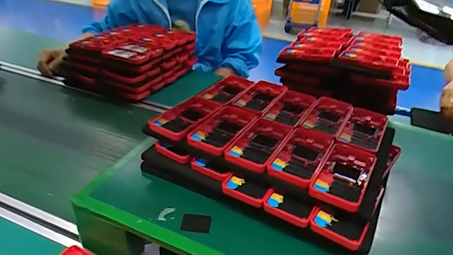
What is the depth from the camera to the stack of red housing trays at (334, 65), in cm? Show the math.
Opposite edges: (280, 50), (410, 85)
Physical span across the view ≈ 37.9 cm
Span in pixels = √((410 − 280)² + (85 − 50)²) = 135 px
Focal length ≈ 350 px
Distance = focal length × physical span ÷ span in pixels = 350 × 37.9 ÷ 135 = 98.3 cm
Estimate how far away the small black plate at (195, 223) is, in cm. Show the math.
Opposite edges: (181, 221), (210, 224)
Physical span across the view ≈ 4.0 cm
Span in pixels = √((210 − 181)² + (224 − 221)²) = 29 px
Distance = focal length × physical span ÷ span in pixels = 350 × 4.0 ÷ 29 = 48.3 cm
